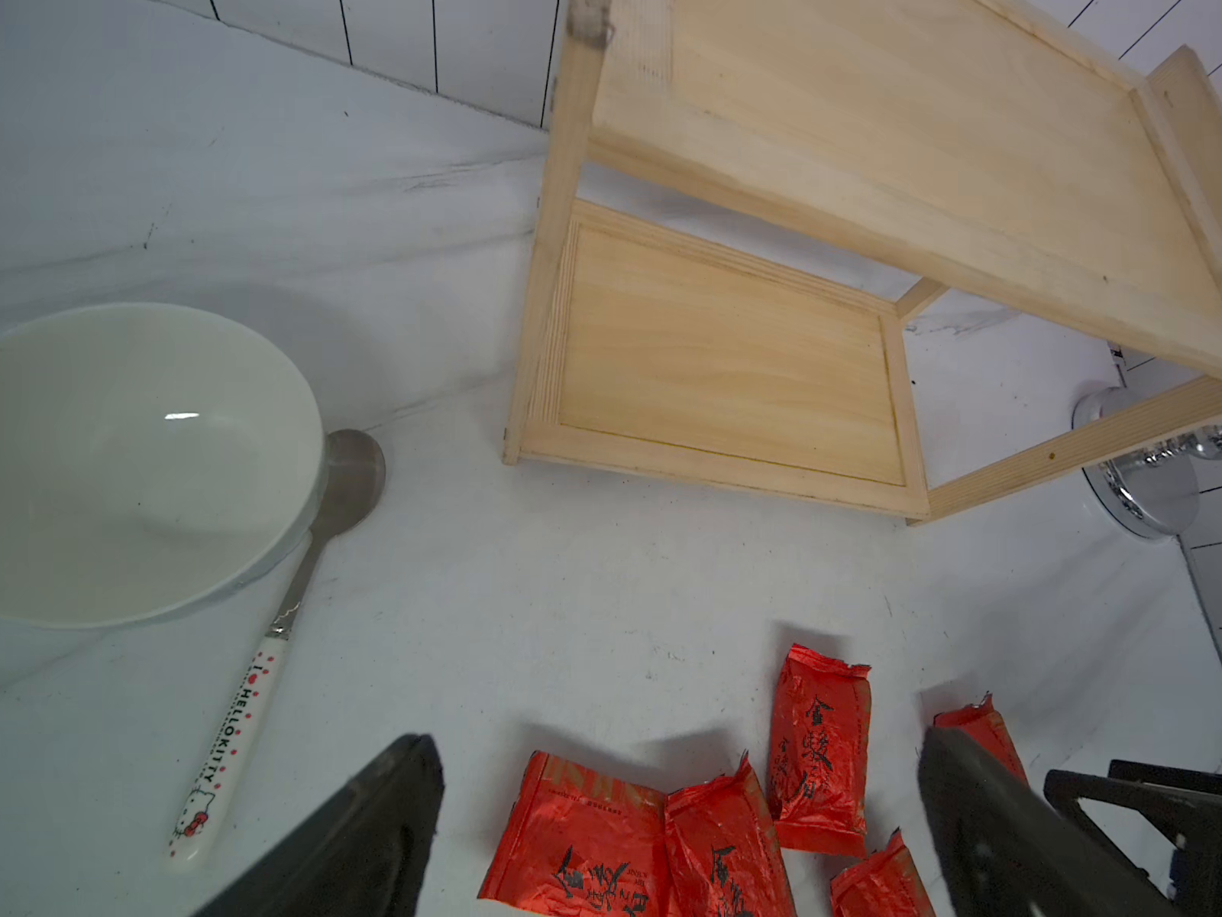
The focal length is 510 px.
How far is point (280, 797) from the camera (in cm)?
21.8
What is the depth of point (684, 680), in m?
0.295
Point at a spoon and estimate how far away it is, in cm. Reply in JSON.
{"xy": [352, 453], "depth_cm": 25.1}
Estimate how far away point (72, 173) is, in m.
0.268
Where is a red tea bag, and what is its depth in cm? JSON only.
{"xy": [728, 876], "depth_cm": 23.7}
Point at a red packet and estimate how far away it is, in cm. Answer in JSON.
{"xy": [820, 701], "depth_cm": 28.8}
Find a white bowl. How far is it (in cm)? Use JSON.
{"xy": [117, 441], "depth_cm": 22.6}
